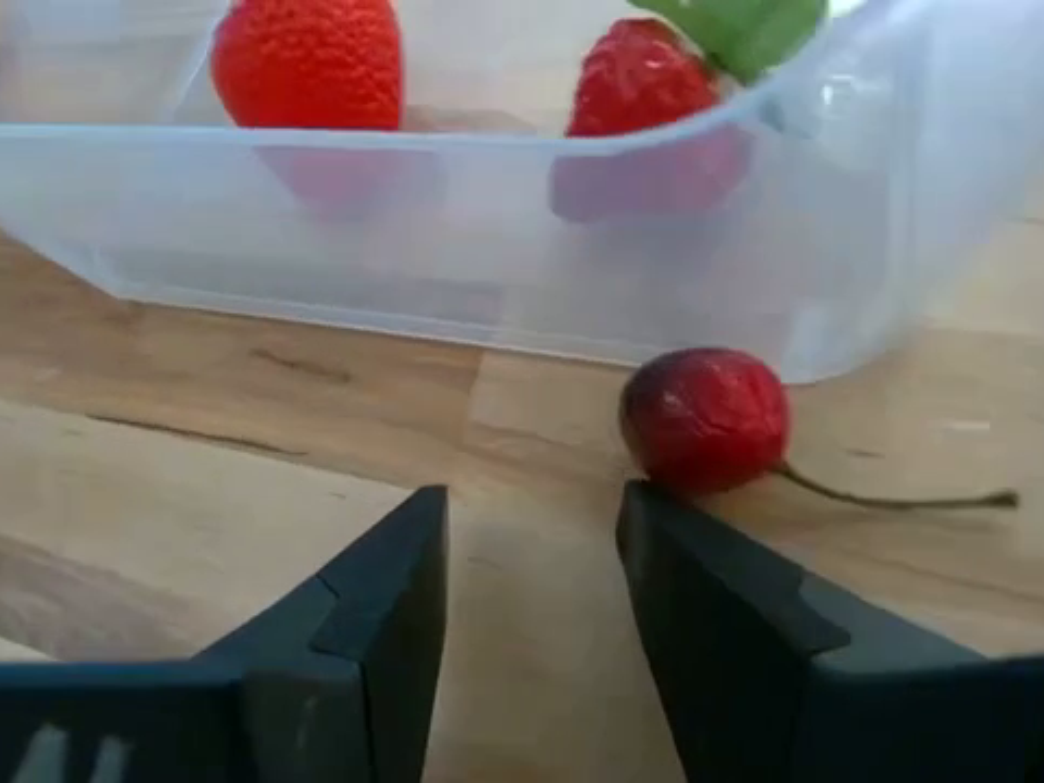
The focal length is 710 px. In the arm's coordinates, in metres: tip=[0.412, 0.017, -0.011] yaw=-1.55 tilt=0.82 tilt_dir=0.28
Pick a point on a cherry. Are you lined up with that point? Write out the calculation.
Cherry: at (707, 418)
Where the gripper would land if lowered straight down: (560, 533)
Offset right in the picture ≈ 0.025 m
Offset up in the picture ≈ 0.010 m
Picture right, in the arm's axes = (cos(yaw), sin(yaw)) = (cos(-1.55), sin(-1.55)) = (0.021, -1.000)
Picture up, in the arm's axes = (-sin(yaw), cos(yaw)) = (1.000, 0.021)
Move = offset right × picture right + offset up × picture up = 0.025 × (0.021, -1.000) + 0.010 × (1.000, 0.021) = (0.011, -0.025) m
Target = tip + move = (0.412, 0.017) + (0.011, -0.025) = (0.423, -0.008) m
Length of the move = √(0.011² + (-0.025)²) = 0.027 m
Lined up (within 0.02 m)? 0.027 ≥ 0.02, so no
